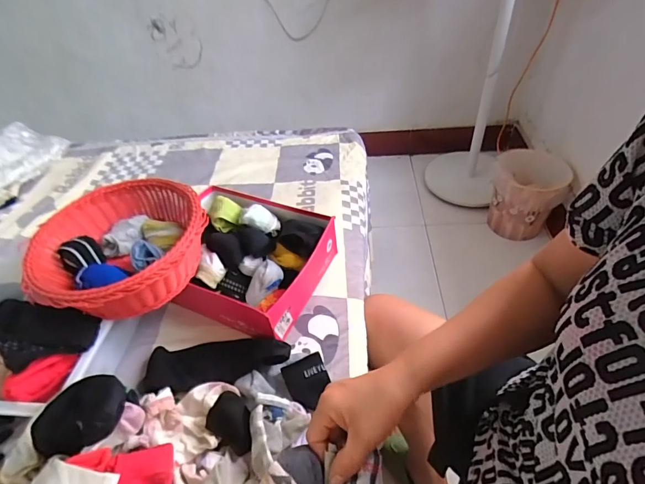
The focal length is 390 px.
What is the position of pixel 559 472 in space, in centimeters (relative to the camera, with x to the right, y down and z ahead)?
(16.2, 15.8, 26.5)

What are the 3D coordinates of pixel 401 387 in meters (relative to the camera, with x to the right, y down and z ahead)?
(0.074, 0.136, 0.364)

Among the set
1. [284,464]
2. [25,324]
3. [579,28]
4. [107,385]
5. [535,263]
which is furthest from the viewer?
[579,28]

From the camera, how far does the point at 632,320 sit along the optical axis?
225 mm

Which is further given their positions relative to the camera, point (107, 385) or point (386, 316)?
point (386, 316)

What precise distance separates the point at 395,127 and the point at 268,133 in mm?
841

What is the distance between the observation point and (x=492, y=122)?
1646 mm

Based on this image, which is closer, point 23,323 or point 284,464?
point 284,464

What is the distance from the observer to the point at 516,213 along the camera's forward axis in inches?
51.42

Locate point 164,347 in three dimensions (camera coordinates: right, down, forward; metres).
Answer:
(-0.282, 0.188, 0.690)

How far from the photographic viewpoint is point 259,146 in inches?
45.90

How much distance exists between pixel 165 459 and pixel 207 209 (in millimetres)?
463

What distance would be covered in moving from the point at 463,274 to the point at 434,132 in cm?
69.8

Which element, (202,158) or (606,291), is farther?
(202,158)

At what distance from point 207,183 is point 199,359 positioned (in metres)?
0.548

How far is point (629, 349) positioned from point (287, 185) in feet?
2.772

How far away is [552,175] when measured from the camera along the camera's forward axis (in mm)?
1345

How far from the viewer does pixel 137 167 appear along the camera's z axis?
44.79 inches

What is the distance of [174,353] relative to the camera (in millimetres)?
674

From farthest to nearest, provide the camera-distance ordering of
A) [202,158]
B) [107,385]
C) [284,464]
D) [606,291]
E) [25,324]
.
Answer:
[202,158]
[25,324]
[107,385]
[284,464]
[606,291]

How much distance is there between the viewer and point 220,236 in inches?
29.58

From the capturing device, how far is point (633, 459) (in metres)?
0.202

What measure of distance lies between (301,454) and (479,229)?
4.332 ft
